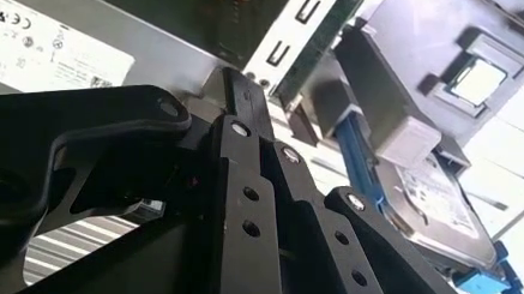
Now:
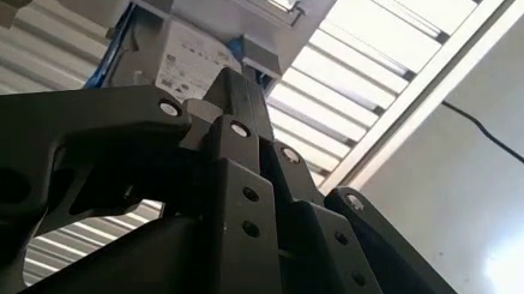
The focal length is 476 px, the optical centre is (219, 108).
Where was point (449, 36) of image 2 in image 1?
out of view
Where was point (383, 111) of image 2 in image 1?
out of view
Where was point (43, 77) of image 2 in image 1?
hidden
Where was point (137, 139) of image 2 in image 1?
on the gripper
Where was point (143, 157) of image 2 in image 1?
on the gripper
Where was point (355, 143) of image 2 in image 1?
[506, 207]
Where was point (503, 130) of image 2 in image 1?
out of view
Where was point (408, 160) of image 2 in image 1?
hidden
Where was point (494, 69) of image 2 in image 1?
out of view
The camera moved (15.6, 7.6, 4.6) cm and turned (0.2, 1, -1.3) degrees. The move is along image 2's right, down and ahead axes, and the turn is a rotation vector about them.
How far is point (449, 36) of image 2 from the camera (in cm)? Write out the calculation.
In image 1: out of view, so can't triangulate
Depth: about 37.7 cm
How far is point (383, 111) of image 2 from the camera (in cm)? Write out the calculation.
In image 1: out of view, so can't triangulate
Depth: about 41.4 cm
